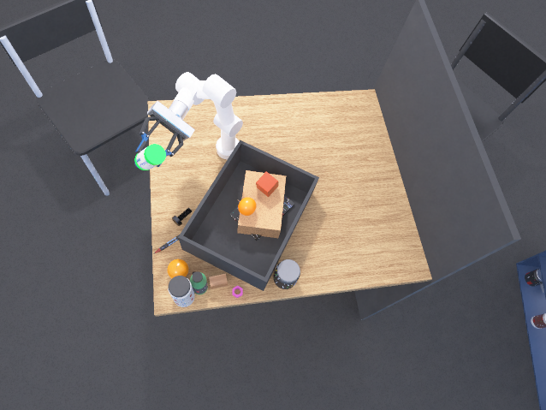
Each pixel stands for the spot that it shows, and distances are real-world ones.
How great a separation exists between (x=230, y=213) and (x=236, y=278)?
224 mm

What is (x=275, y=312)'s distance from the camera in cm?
211.6

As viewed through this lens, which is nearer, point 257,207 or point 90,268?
point 257,207

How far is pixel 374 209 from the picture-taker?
148.1 centimetres

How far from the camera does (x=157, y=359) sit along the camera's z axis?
197.1 cm

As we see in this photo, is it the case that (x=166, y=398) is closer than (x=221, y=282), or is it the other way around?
(x=221, y=282)

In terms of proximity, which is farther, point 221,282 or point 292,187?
point 292,187

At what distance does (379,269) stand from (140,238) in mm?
1349

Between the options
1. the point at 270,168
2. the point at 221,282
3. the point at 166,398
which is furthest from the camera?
the point at 166,398

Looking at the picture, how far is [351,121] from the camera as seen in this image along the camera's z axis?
163.3 centimetres

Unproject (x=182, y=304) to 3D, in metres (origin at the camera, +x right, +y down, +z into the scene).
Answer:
(-0.270, 0.297, 1.226)

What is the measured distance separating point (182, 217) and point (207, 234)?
0.329ft

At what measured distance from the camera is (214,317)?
2075 mm

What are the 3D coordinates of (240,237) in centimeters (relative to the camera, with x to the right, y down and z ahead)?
(-11.1, 11.0, 138.3)

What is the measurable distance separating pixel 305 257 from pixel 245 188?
1.004 feet

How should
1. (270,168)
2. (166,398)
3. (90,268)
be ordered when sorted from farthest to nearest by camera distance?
(90,268)
(166,398)
(270,168)

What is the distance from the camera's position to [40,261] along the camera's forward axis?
6.904 ft

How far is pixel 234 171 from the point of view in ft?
4.869

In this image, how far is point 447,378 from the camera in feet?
6.781

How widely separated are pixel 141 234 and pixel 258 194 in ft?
3.579

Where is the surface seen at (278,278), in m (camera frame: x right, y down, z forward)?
(0.017, 0.227, 1.262)

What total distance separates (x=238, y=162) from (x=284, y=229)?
0.300 meters

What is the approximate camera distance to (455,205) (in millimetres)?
1221
